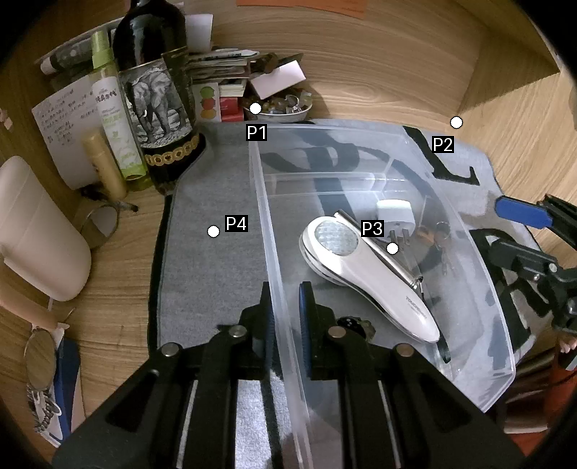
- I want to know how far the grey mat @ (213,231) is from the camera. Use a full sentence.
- The camera is separated from the grey mat @ (213,231) by 20.0 cm.
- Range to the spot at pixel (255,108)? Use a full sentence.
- From the lens, the spot at pixel (255,108) is about 26.7 cm away.
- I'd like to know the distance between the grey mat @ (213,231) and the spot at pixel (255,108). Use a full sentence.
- distance from the grey mat @ (213,231) to the spot at pixel (255,108) is roughly 18.4 cm
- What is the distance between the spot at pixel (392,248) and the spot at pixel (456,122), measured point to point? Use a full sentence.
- Going straight from the spot at pixel (392,248) to the spot at pixel (456,122) covers 48.5 cm.
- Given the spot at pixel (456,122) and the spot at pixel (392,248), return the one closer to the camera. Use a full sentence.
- The spot at pixel (456,122) and the spot at pixel (392,248) differ in depth, and the closer of them is the spot at pixel (392,248).
